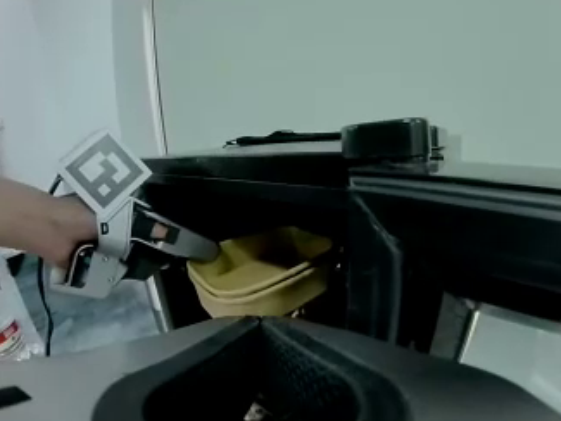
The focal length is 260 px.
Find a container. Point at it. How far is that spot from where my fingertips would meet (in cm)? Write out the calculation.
Where the fingertips would meet: pixel (244, 313), depth ~ 10.7 cm
Container: pixel (261, 270), depth ~ 32.8 cm
Ahead = object depth - fingertip depth = 32.8 - 10.7 = 22.1 cm
Right of the fingertips ~ 0.8 cm
Down from the fingertips ~ 5.0 cm
Straight-line distance = sqrt(ahead**2 + right**2 + down**2) = sqrt(22.1**2 + 0.8**2 + 5.0**2) = 22.7 cm
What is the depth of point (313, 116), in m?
0.912
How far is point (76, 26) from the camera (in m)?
1.077
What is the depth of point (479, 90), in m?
0.645
